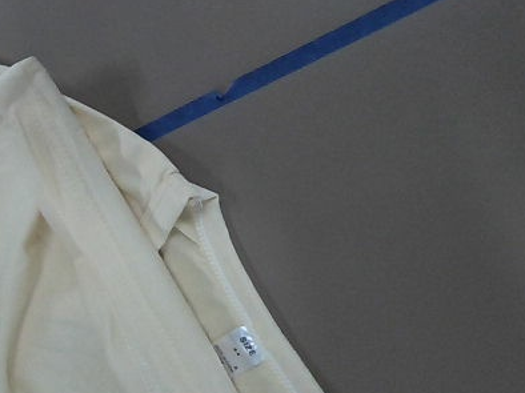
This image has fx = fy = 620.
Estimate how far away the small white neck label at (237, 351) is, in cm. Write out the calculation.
True size: about 2.1 cm
Edges: (221, 361), (256, 341)
Size in the image = sqrt((256 - 221)^2 + (361 - 341)^2) = 40 px
Distance = focal length * true size / size in the image = 620 * 2.1 / 40 = 32.5 cm
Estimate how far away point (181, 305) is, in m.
0.326
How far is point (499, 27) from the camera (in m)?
0.278
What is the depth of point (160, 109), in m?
0.335
